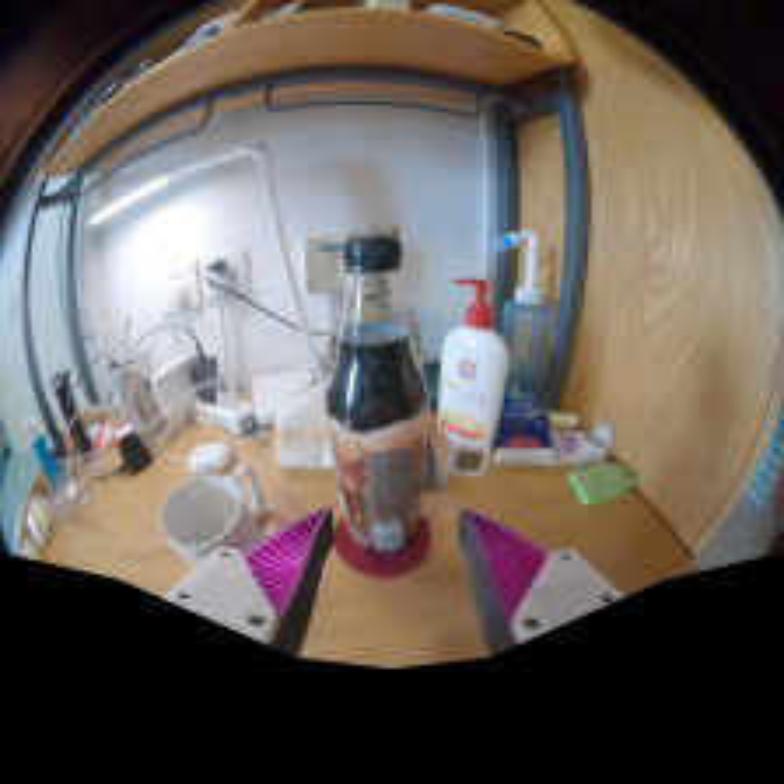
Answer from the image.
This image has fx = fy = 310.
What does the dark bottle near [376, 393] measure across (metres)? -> Around 0.05 metres, I'd say.
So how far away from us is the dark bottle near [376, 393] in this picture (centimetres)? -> It's 16 centimetres away.
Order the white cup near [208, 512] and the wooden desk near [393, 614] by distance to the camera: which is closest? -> It's the wooden desk.
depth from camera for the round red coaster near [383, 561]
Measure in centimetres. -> 23 centimetres.
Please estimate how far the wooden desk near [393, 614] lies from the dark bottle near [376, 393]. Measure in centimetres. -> Best guess: 18 centimetres.
